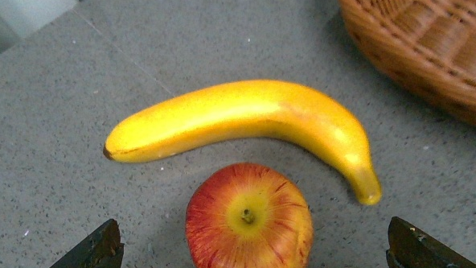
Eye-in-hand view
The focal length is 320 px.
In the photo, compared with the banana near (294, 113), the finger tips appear lower.
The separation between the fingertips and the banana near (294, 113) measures 129 mm.
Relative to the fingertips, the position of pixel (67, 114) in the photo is higher.
